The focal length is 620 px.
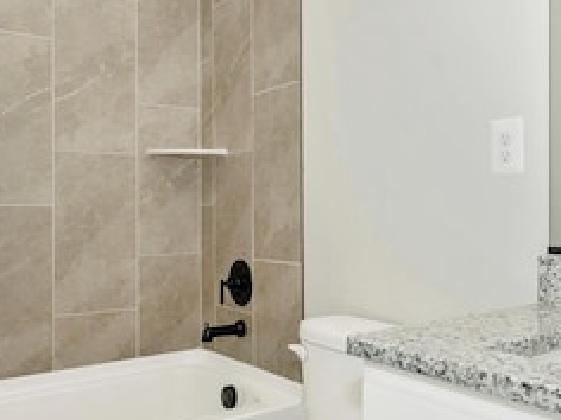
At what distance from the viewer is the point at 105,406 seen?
2.25 m

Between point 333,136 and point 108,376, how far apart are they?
1.18 metres

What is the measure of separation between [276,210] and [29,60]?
1010mm

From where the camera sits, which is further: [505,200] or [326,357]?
[326,357]

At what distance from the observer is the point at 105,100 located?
7.96ft

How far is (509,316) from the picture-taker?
1110 millimetres

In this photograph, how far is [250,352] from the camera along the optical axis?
231 cm

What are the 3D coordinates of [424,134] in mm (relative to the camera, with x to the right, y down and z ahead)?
(379, -195, 1564)

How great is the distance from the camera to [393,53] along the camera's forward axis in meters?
1.66

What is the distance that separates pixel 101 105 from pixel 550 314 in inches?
72.5

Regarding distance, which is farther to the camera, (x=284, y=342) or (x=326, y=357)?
(x=284, y=342)

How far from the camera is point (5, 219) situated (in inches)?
88.5

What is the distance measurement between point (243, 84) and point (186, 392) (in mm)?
1196

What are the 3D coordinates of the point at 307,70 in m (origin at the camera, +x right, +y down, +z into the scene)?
(0.10, -0.45, 2.02)

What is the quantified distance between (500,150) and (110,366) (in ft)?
5.32

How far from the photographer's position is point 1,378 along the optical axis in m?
2.22

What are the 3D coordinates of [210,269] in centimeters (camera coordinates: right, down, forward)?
(-27, 24, 257)

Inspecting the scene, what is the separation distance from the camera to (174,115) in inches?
101

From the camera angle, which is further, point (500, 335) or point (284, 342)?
point (284, 342)

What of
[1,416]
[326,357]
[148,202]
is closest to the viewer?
[326,357]

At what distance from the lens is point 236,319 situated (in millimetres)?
2407

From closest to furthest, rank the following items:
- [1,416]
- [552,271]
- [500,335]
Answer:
[500,335] < [552,271] < [1,416]

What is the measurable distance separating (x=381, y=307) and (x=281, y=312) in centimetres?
51
